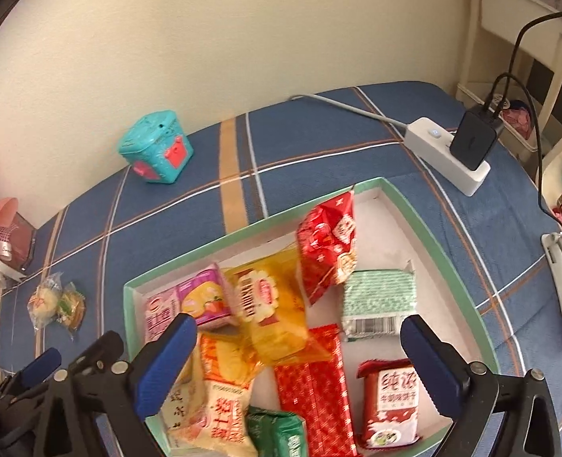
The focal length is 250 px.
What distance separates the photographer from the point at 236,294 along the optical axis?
0.559ft

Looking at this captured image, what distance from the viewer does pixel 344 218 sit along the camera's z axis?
0.176 meters

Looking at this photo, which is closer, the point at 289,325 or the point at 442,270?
the point at 289,325

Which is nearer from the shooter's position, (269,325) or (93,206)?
(269,325)

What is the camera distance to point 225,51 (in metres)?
0.296

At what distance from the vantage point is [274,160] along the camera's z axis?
301 mm

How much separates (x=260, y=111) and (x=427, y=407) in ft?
1.484

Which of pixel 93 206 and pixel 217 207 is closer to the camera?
pixel 217 207

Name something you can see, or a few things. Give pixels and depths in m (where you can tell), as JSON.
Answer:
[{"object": "shallow green-rimmed box", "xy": [391, 241], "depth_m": 0.221}, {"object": "yellow cake pack", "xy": [272, 301], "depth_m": 0.160}, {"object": "stand", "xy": [561, 273]}, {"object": "black charger", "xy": [476, 138], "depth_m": 0.184}, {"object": "green-white pack", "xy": [378, 297], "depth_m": 0.171}, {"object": "red packet", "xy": [327, 241], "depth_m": 0.169}]

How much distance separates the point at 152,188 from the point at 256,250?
0.704ft

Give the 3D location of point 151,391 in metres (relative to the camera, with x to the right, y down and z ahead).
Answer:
(-0.044, 0.053, 0.060)

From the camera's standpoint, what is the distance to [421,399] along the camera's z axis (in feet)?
0.463

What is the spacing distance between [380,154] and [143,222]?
12.75 inches

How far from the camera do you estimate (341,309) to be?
7.06 inches

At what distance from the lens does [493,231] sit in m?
0.200

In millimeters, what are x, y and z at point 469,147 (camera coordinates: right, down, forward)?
(202, -93, 199)

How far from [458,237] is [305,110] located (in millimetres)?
287

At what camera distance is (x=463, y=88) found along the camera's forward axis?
35.1 cm
